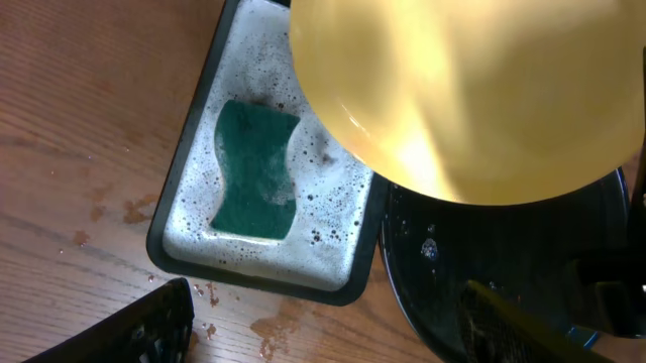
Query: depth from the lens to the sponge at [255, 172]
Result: 11.2 inches.
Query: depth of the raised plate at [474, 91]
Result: 7.2 inches.
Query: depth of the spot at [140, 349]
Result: 2.8 inches.
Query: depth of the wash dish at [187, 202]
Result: 11.2 inches.
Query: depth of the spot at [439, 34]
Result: 7.0 inches.
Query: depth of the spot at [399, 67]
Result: 7.4 inches.
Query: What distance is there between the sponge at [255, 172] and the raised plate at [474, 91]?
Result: 7.1 inches.
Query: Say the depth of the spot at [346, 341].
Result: 13.0 inches.
